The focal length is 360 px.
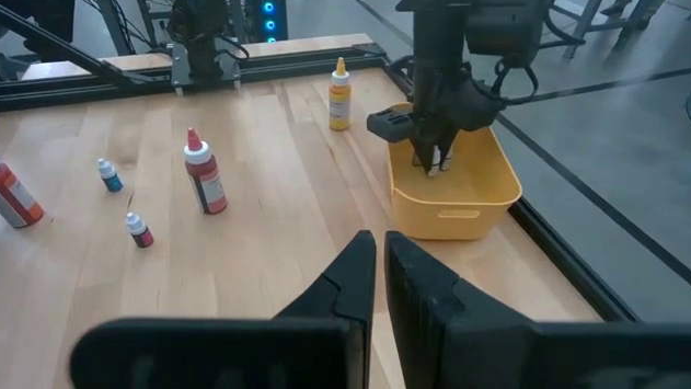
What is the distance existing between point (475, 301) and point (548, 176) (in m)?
2.033

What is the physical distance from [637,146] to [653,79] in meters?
1.112

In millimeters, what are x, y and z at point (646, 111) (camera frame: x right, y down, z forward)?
(1986, -549, 2351)

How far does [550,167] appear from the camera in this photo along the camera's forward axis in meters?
1.887

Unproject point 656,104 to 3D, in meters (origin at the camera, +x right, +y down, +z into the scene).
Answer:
(2.118, -0.612, 2.429)

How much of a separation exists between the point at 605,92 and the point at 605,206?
52.23 inches

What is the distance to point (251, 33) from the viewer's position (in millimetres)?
2750

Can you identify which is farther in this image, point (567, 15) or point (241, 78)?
point (567, 15)

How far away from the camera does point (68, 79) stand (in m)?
0.652

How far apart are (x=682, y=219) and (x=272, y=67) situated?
1.950 meters

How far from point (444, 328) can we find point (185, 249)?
0.415 m

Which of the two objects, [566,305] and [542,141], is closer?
[566,305]

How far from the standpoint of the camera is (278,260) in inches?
16.22

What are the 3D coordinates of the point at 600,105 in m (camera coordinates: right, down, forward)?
(1.719, -0.598, 2.398)

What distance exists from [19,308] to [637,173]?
2.415 meters

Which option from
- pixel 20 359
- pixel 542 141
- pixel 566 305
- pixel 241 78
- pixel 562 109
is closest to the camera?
pixel 20 359

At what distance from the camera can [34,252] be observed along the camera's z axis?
0.405 meters

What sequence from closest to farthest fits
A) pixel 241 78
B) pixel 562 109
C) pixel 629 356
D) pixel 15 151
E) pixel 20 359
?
1. pixel 629 356
2. pixel 20 359
3. pixel 15 151
4. pixel 241 78
5. pixel 562 109

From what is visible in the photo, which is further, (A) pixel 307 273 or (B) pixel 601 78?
(B) pixel 601 78

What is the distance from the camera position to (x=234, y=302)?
37.0 cm

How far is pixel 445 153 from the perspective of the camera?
1.632 ft

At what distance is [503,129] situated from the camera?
2.140m

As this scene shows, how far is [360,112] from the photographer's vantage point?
65.2 centimetres
